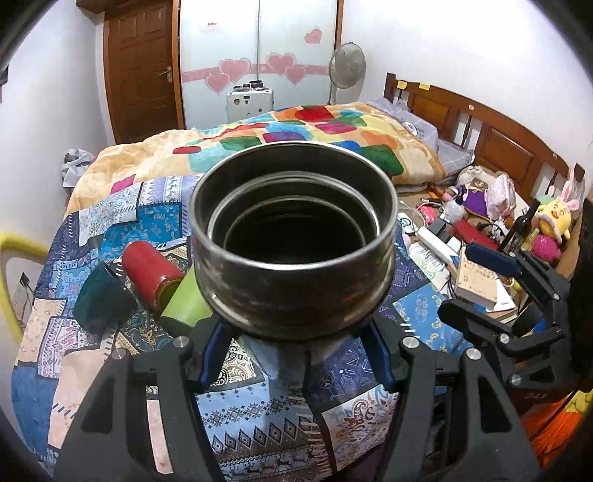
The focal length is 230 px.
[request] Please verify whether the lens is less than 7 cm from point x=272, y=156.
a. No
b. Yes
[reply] a
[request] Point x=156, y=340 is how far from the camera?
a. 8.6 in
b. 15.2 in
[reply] a
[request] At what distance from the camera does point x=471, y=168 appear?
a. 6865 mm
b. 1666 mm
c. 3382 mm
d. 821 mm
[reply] d
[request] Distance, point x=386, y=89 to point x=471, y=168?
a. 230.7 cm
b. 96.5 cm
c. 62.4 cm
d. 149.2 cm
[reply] b
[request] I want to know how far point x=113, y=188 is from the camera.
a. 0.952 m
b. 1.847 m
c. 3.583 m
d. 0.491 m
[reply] d
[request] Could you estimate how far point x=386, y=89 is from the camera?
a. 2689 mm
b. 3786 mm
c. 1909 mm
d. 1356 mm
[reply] d
